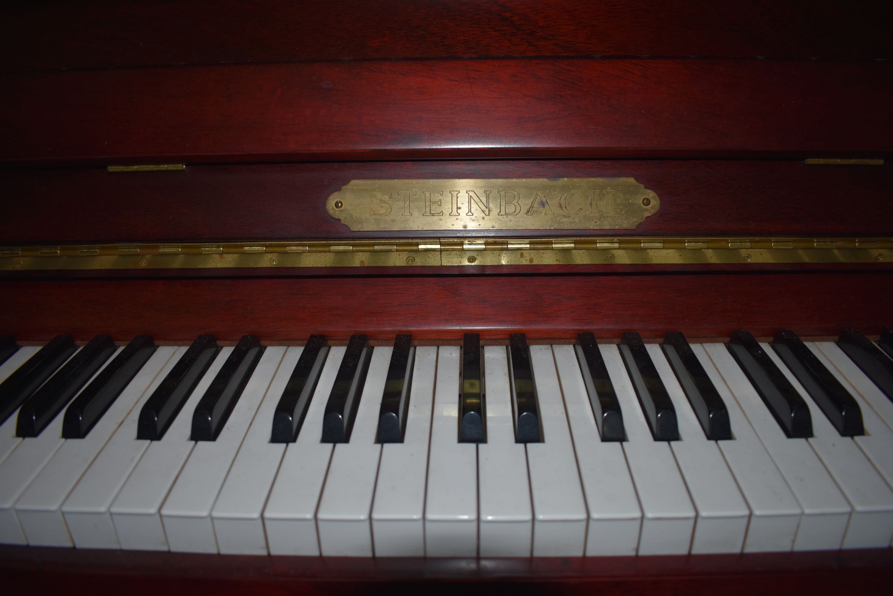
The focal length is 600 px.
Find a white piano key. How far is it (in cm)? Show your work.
Location: (406, 471)
Endpoints: (392, 555), (428, 348)
Size in pixels = √((428 - 392)² + (555 - 348)²) = 210 px
Actual size ≈ 10.4 cm
Distance = focal length · actual size / size in pixels = 600 · 10.4 / 210 = 29.7 cm
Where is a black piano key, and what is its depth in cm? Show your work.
Location: (771, 386)
Endpoints: (733, 333), (808, 437)
Size in pixels = √((808 - 733)² + (437 - 333)²) = 128 px
Actual size ≈ 7.2 cm
Distance = focal length · actual size / size in pixels = 600 · 7.2 / 128 = 33.8 cm
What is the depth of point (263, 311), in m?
0.397
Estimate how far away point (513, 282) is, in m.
0.394
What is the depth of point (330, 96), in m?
0.359
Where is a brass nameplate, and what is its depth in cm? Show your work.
Location: (495, 204)
Endpoints: (326, 204), (658, 202)
Size in pixels = √((658 - 326)² + (204 - 202)²) = 332 px
Actual size ≈ 20.6 cm
Distance = focal length · actual size / size in pixels = 600 · 20.6 / 332 = 37.2 cm
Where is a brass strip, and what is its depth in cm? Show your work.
Location: (148, 168)
Endpoints: (106, 168), (185, 167)
Size in pixels = √((185 - 106)² + (168 - 167)²) = 79 px
Actual size ≈ 4.9 cm
Distance = focal length · actual size / size in pixels = 600 · 4.9 / 79 = 37.2 cm
